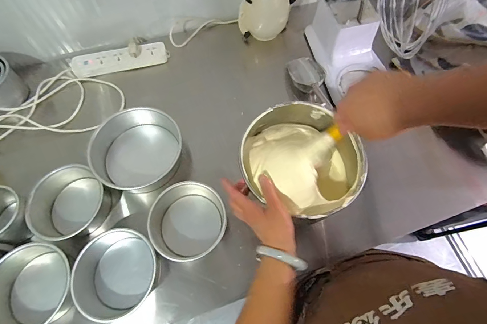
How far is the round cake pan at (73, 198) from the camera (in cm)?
63.8
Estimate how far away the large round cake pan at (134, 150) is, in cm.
69.1
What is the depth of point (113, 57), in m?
0.830
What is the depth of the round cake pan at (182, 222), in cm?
63.1
